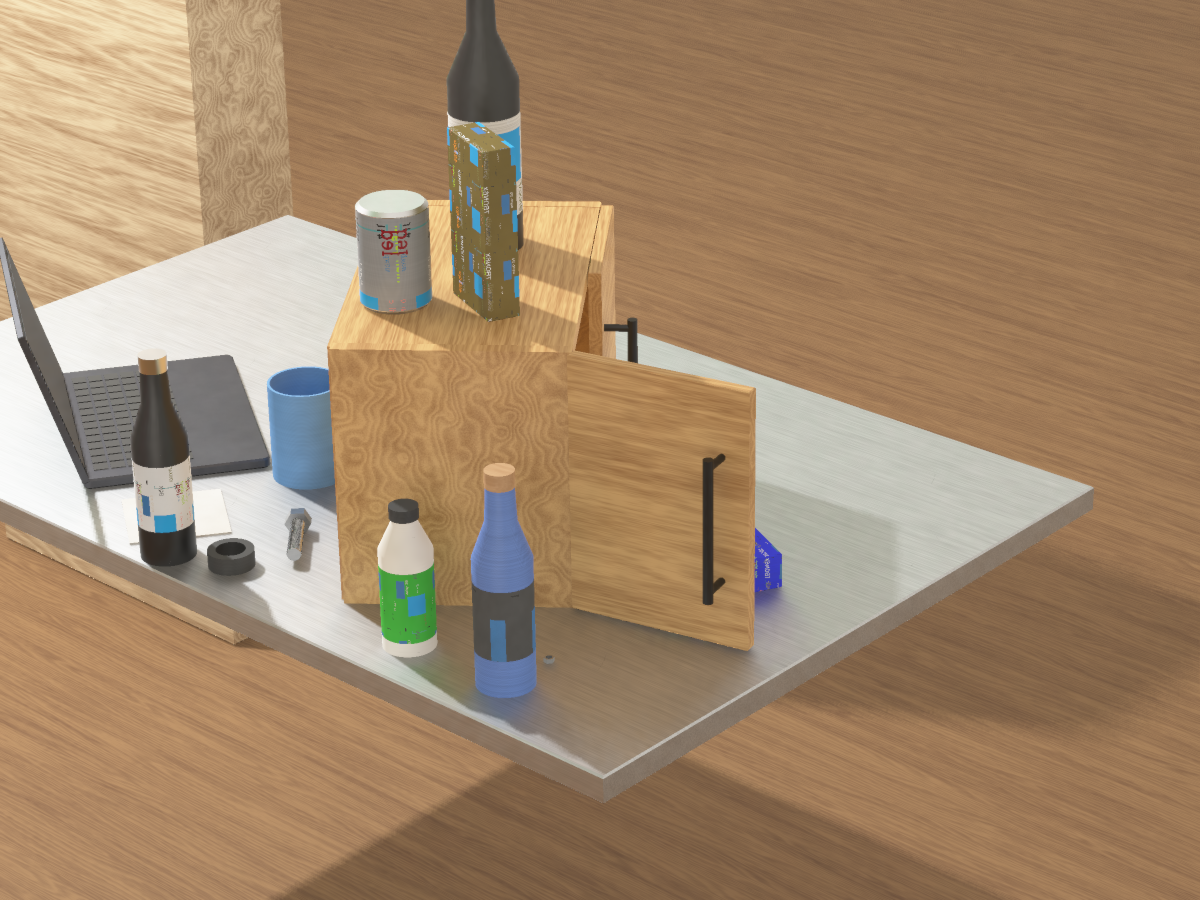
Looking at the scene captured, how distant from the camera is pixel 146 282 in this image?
3.94 meters

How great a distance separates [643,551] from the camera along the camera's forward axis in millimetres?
3038

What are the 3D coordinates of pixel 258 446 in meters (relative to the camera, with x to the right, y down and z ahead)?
(-0.387, -0.004, 3.451)

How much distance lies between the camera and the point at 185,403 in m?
3.56

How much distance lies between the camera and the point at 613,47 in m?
7.16

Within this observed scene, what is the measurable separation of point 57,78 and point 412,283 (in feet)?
4.86

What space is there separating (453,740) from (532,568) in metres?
1.42

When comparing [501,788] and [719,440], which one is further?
[501,788]

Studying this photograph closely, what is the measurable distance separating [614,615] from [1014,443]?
7.173 ft

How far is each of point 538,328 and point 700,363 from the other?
0.65 meters

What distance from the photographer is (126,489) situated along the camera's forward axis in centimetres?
338.2

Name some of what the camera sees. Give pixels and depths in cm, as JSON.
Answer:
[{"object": "can", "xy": [393, 251], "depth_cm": 305.6}]

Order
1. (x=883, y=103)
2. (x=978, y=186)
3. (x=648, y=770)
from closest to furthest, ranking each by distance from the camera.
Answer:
(x=648, y=770) < (x=978, y=186) < (x=883, y=103)

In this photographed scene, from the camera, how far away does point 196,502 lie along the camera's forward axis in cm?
334.5

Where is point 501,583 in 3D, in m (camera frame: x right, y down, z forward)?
(-0.094, 0.127, 2.897)

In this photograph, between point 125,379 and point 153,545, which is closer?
point 153,545

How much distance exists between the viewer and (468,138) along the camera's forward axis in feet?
9.94

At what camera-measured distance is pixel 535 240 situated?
3270 millimetres
